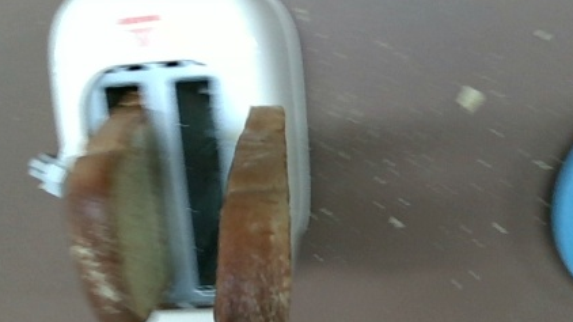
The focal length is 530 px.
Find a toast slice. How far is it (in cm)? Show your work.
Pixel: (254, 234)
Endpoints: (219, 239), (291, 242)
Size in the image = √((291 − 219)² + (242 − 239)²) = 72 px
Real size ≈ 1.9 cm
Distance from the camera = focal length × real size ÷ size in the image = 530 × 1.9 ÷ 72 = 14.0 cm
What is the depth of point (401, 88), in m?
0.44
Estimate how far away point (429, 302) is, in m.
0.48
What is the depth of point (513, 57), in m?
0.42
